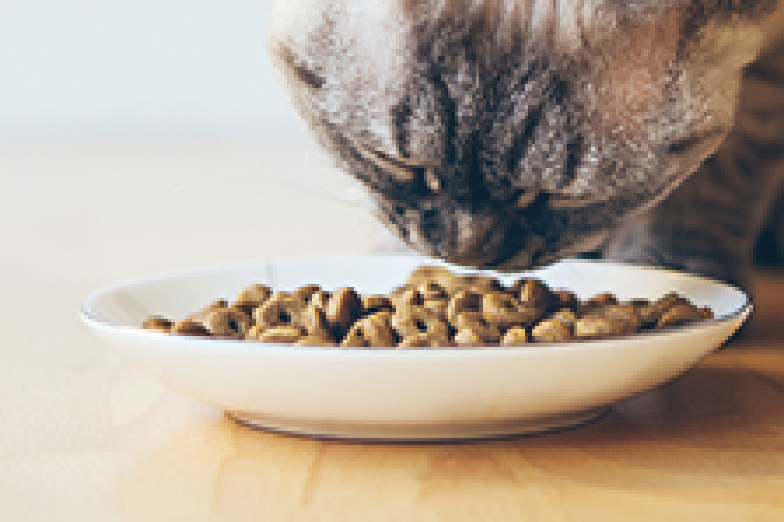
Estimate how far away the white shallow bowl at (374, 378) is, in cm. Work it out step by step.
Edges: (79, 319), (748, 319)
Physical span ≈ 14.1 cm
Span in the image = 748 − 79 = 669 px
Focal length ≈ 1860 px
Depth = focal length × physical span ÷ span in the image = 1860 × 14.1 ÷ 669 = 39.2 cm
